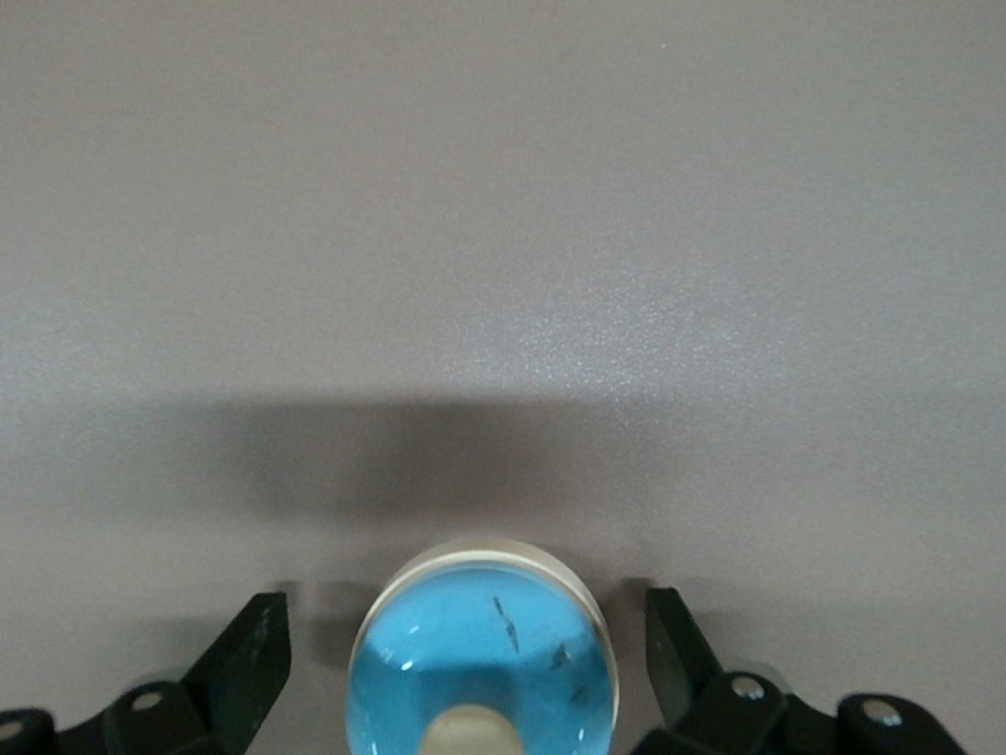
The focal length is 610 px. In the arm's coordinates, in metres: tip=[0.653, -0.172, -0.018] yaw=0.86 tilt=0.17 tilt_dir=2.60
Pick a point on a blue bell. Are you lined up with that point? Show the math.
Blue bell: at (481, 669)
Where the gripper would land: (466, 601)
Gap right in the image ≈ 0.007 m
Gap up in the image ≈ 0.001 m
Image right, in the arm's axes = (cos(yaw), sin(yaw)) = (cos(0.86), sin(0.86)) = (0.652, 0.758)
Image up, in the arm's axes = (-sin(yaw), cos(yaw)) = (-0.758, 0.652)
Move = gap right * image right + gap up * image up = 0.007 * (0.652, 0.758) + 0.001 * (-0.758, 0.652) = (0.004, 0.006) m
Goal = tip + move = (0.653, -0.172) + (0.004, 0.006) = (0.657, -0.166) m
Distance to move = sqrt(0.004^2 + 0.006^2) = 0.007 m
Lined up (within 0.02 m)? 0.007 < 0.02, so yes
